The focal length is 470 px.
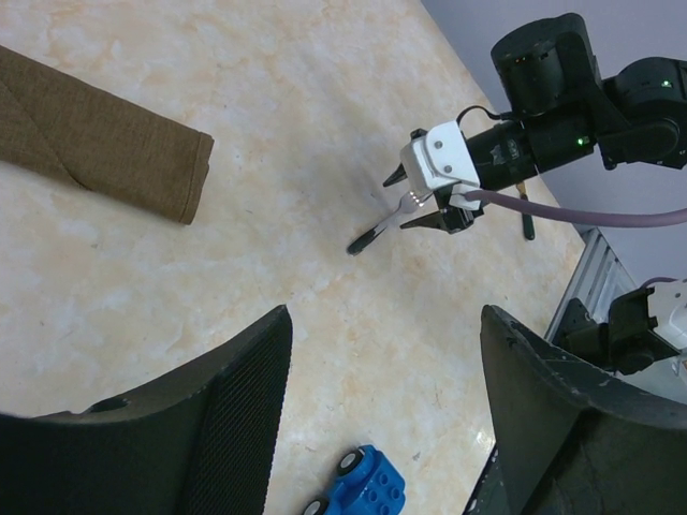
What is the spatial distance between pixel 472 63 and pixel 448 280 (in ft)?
1.412

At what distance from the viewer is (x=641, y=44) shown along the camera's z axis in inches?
25.45

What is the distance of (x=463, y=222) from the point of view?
1.312 feet

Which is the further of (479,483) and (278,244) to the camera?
(479,483)

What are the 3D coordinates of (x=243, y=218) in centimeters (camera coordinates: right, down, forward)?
(-8.9, -3.5, 42.9)

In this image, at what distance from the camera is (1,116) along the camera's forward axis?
0.324 metres

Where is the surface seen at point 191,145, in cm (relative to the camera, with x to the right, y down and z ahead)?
(-12.4, -9.2, 39.4)

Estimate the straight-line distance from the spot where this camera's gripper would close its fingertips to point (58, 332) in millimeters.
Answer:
268

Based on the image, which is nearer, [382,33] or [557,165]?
[557,165]

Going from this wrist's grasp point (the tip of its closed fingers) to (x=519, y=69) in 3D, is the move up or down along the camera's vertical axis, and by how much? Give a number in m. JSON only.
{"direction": "up", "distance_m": 0.159}

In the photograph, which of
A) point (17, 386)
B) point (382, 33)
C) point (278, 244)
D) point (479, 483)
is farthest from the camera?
point (382, 33)

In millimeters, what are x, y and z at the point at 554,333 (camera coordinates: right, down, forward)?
(304, 109, 641)

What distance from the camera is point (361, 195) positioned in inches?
20.55

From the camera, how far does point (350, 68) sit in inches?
23.23

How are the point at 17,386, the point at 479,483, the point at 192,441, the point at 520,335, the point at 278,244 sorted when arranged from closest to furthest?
the point at 192,441 < the point at 520,335 < the point at 17,386 < the point at 278,244 < the point at 479,483

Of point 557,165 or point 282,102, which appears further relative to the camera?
point 282,102

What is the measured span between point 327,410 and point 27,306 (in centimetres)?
23.5

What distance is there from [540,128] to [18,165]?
0.389 m

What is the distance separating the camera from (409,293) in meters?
0.512

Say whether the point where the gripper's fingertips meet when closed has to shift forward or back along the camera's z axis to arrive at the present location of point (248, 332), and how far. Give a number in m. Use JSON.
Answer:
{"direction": "back", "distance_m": 0.024}

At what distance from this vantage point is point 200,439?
0.262ft

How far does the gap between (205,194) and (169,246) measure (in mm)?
60

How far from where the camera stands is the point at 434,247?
22.16 inches

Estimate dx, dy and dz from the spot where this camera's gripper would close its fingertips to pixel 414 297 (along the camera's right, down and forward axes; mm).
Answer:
(66, 26, 365)

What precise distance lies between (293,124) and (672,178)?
0.635 metres

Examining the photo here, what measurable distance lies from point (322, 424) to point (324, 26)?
0.475 meters

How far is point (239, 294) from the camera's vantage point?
40.3 cm
